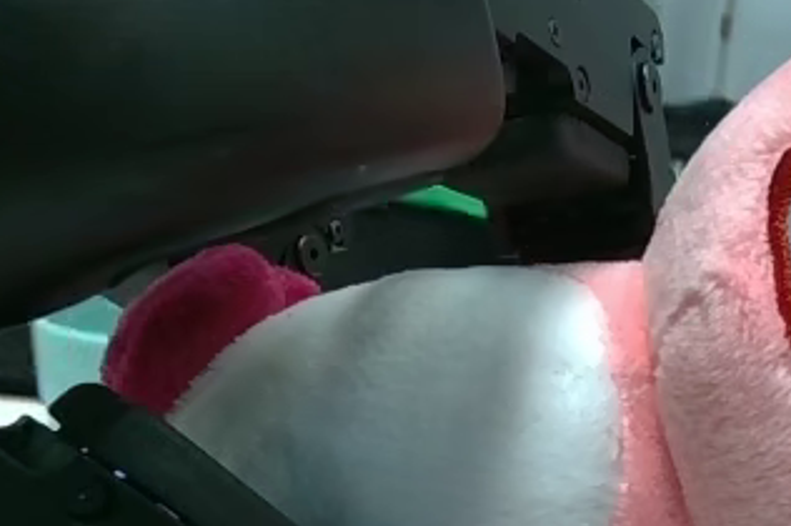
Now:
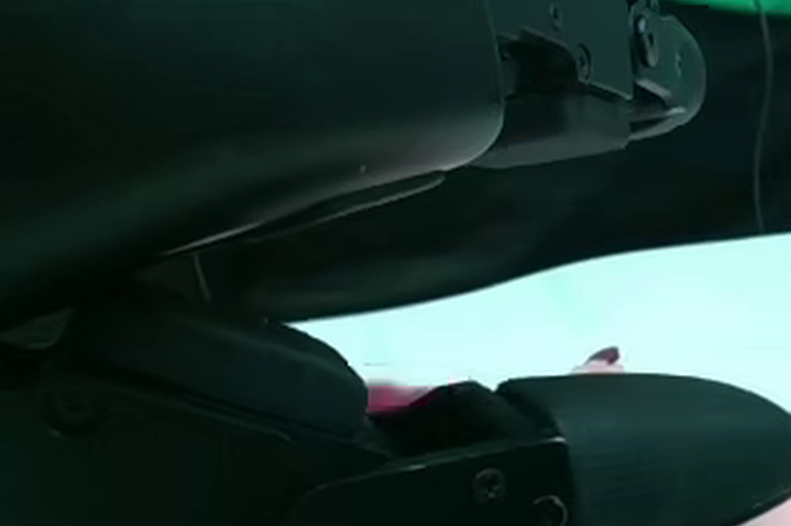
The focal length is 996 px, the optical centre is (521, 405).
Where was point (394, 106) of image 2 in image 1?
on the gripper
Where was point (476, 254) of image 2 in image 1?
hidden
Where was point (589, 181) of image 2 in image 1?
out of view
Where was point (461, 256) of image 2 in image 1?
hidden
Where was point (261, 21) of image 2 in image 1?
on the gripper
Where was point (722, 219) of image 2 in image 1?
out of view
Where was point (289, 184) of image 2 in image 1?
on the gripper
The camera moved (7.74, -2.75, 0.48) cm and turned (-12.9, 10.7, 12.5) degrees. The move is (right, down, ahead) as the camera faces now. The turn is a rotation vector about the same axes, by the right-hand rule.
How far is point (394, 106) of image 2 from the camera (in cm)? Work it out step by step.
In image 1: it moves with the camera, so can't triangulate
Depth by eye ≈ 7.5 cm
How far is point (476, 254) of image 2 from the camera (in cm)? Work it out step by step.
In image 1: hidden, so can't triangulate
Depth by eye ≈ 86.9 cm
